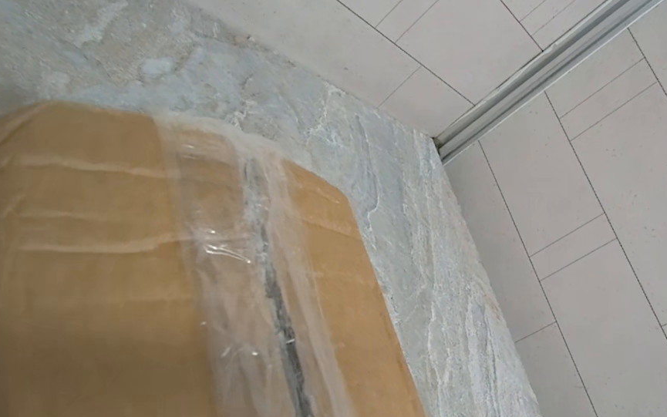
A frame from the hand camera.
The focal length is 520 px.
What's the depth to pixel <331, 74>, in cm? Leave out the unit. 67.8
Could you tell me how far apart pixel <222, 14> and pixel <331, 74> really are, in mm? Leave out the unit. 151
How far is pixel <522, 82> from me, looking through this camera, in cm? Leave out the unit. 76.0
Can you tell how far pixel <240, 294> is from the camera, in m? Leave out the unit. 0.159
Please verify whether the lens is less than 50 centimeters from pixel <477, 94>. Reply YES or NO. NO
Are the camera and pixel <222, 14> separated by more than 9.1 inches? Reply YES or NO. YES
